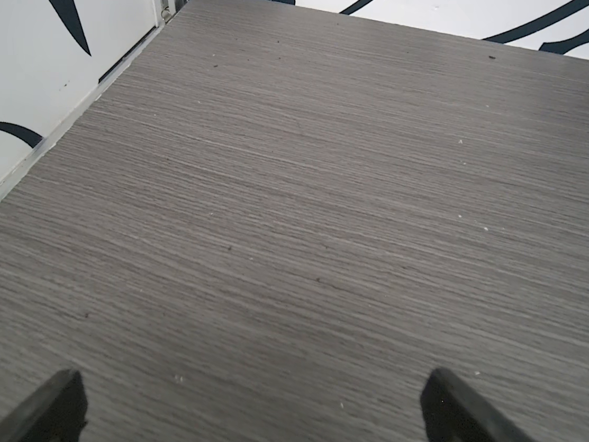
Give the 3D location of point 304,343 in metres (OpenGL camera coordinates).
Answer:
(0.004, -0.053, -0.175)

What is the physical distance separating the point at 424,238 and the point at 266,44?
22.3 centimetres

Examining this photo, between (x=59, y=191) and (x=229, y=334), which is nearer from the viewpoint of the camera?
(x=229, y=334)

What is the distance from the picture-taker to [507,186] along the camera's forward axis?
0.254m

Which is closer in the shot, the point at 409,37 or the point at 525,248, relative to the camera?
the point at 525,248

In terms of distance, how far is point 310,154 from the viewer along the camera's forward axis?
251 mm

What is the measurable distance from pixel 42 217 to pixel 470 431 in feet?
0.721

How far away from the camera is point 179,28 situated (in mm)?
328

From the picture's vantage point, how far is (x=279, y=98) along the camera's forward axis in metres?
0.285

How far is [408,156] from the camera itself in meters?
0.261

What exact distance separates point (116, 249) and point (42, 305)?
0.043 meters

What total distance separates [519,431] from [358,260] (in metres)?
0.126

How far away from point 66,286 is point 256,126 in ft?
0.526

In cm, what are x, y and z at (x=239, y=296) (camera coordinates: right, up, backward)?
(-2.9, -3.5, -18.4)

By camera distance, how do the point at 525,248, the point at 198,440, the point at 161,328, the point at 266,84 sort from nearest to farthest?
the point at 198,440 < the point at 161,328 < the point at 525,248 < the point at 266,84

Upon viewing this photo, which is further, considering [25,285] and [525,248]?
[525,248]

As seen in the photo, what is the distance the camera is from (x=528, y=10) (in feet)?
1.228

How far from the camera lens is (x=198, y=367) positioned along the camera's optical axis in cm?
16.2

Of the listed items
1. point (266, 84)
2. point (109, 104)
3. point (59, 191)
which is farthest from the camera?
point (266, 84)

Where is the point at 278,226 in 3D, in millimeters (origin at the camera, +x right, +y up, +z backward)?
(-10, -2, -212)

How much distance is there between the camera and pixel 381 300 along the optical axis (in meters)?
0.194

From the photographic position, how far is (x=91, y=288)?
17.5 cm

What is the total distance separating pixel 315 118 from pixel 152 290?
0.557 ft
